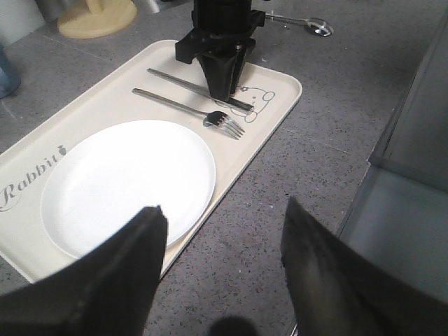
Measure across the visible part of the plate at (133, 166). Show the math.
Actual span ≈ 18.1 cm
Opposite edges: (42, 197), (216, 175)
Span in the image = √((216 - 42)² + (197 - 175)²) = 175 px
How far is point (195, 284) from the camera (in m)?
0.31
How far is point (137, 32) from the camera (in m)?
0.61
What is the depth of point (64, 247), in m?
0.32
